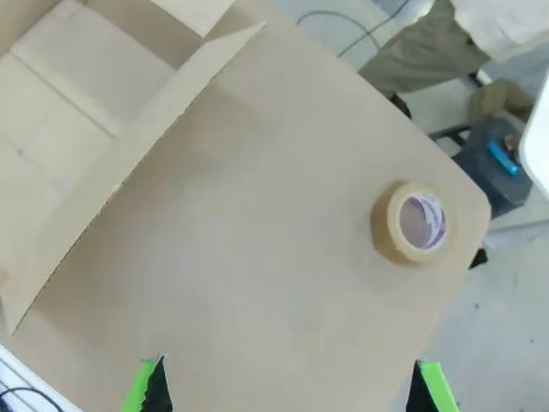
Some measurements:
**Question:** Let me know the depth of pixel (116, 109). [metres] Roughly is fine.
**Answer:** 0.54 m

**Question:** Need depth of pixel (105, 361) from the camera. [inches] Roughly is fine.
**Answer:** 19 in

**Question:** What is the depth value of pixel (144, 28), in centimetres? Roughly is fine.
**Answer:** 53 cm

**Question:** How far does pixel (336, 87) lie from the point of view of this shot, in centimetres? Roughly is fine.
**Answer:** 63 cm

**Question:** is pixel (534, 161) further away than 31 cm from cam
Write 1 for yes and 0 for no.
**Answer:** 1

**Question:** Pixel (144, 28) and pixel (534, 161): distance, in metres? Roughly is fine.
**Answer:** 0.70 m

